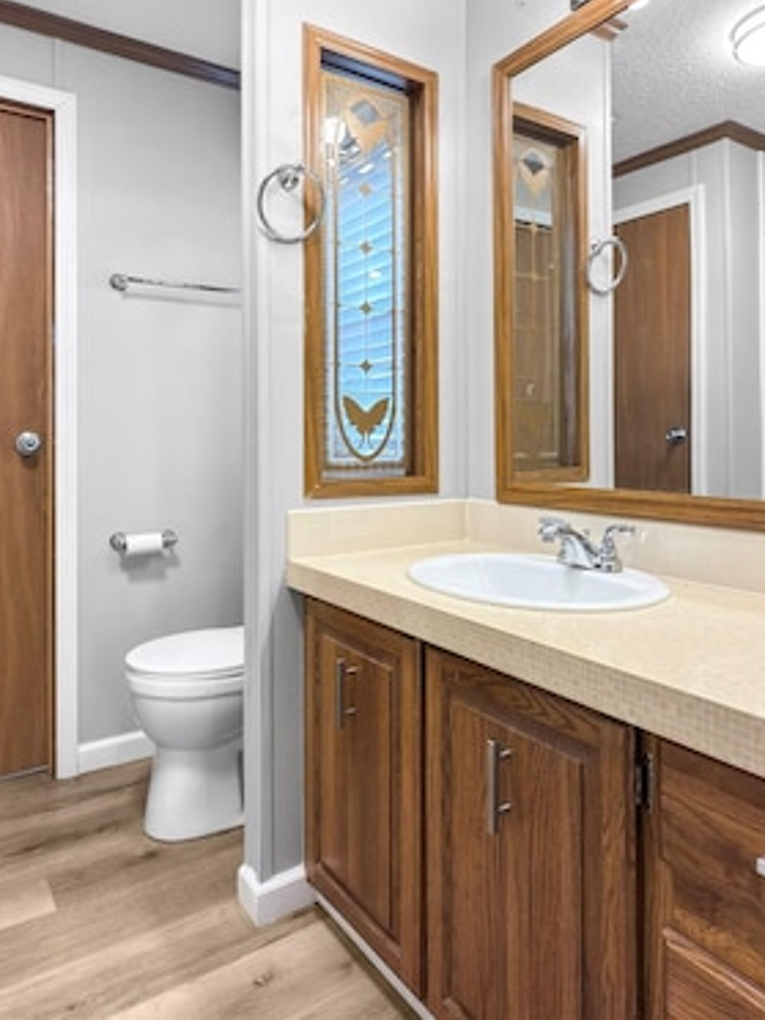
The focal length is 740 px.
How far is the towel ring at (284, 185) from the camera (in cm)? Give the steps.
Opposite edges: (289, 162), (289, 245)
Actual span ≈ 18.5 cm
Span in pixels = 245 - 162 = 83 px
Depth = focal length * actual span / span in pixels = 740 * 18.5 / 83 = 164.9 cm
